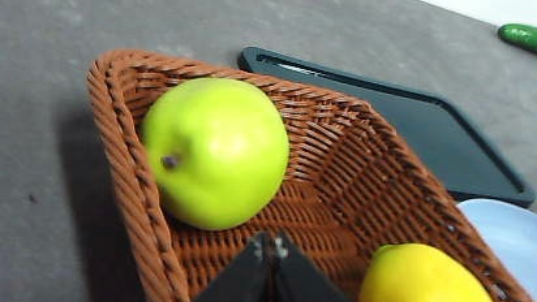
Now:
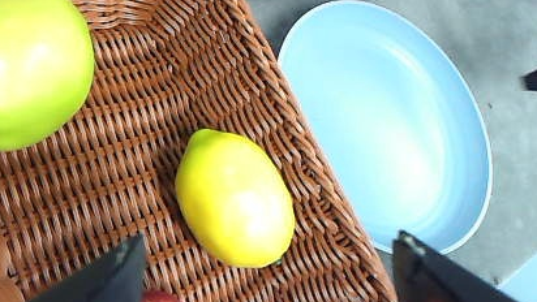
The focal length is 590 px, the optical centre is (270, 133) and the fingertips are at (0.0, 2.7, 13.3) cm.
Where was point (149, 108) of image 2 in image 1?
[321, 247]
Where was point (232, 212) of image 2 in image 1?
out of view
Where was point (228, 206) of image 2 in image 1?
out of view
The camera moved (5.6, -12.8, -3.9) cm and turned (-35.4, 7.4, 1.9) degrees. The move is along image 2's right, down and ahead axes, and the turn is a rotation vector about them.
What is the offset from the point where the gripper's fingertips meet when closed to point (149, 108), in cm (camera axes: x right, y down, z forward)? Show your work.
Same point in image 1: (321, 247)
Lens distortion: small
Without the rotation = (321, 247) rotated by (35.4, -7.4, -1.9) degrees = (241, -136)
Disparity in y = -136 − 108 = -244 px
Pixels from centre = -136 − 133 = -269 px
Depth = (focal length × move down − pixels from centre × move ahead) ÷ disparity = (590 × (-12.8) − (-269) × (-3.9)) ÷ (-244) = (-7552 − 1049.1) ÷ (-244) = -8601.1 ÷ (-244) = 35.3 cm
Right of the camera = (x − centre x) × depth ÷ focal length = (149 − 270) × 35.3 ÷ 590 = -7.2 cm
Down from the camera = (y − centre y) × depth ÷ focal length = (108 − 133) × 35.3 ÷ 590 = -1.5 cm
Offset = (right, down, depth) − fingertips = (-7.2, -1.5, 35.3) − (0.0, 2.7, 13.3) = (-7.2, -4.2, 22.0) cm
Between the fingers? no
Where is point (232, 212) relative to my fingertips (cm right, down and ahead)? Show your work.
Same point in image 1: out of view, so can't triangulate
Estimated depth ≈ 29.4 cm
Right of the camera = (x − centre x) × depth ÷ focal length = (232 − 270) × 29.4 ÷ 590 = -1.9 cm
Down from the camera = (y − centre y) × depth ÷ focal length = (212 − 133) × 29.4 ÷ 590 = 3.9 cm
Offset = (right, down, depth) − fingertips = (-1.9, 3.9, 29.4) − (0.0, 2.7, 13.3) = (-1.9, 1.2, 16.1) cm
Between the fingers? no
